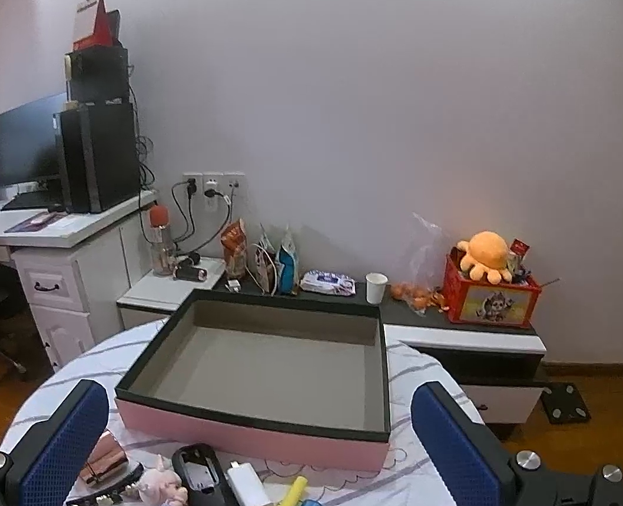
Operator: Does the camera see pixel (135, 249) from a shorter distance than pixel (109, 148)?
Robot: no
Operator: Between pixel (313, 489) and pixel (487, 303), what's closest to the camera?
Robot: pixel (313, 489)
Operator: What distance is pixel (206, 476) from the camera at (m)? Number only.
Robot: 0.286
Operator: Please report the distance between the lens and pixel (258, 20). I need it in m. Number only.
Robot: 1.077
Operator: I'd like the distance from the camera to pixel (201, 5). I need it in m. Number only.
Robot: 1.063
